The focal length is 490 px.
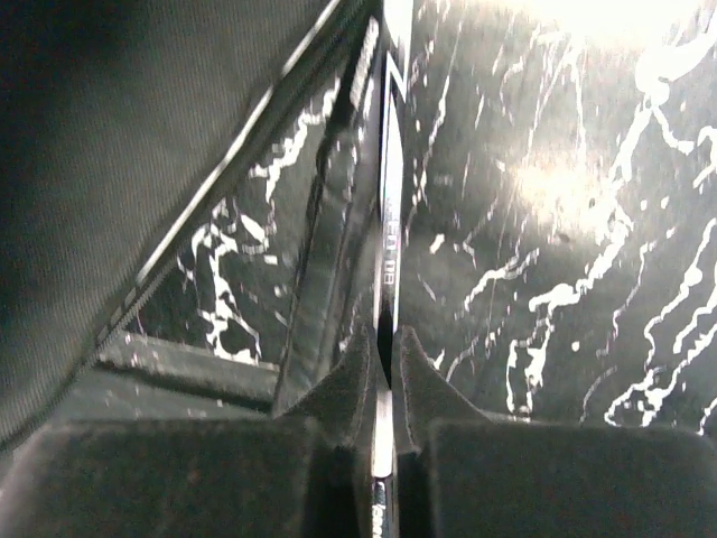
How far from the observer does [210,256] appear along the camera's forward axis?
0.235 meters

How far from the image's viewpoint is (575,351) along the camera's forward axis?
0.752 ft

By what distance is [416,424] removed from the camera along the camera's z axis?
7.4 cm

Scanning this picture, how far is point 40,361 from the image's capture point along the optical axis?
0.202 metres

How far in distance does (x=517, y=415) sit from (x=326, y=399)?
19.4 centimetres

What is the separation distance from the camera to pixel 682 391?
0.231 metres

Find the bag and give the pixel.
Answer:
(85, 146)

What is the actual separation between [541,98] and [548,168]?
0.028 m

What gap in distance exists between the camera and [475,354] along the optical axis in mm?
238

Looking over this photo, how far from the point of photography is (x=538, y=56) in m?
0.175

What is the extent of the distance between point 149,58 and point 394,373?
0.155 meters

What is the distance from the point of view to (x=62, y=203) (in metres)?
0.187

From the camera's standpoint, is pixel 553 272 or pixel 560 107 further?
pixel 553 272

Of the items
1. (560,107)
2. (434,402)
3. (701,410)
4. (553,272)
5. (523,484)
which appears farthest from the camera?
(701,410)

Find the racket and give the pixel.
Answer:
(389,202)

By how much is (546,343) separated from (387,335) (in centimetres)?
12.9

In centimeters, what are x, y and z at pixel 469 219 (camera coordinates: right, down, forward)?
(4.9, -2.2, 20.7)

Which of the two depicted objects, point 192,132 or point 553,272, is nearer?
point 192,132

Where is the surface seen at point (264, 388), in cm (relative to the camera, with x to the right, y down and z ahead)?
(-4.9, 6.4, 26.1)
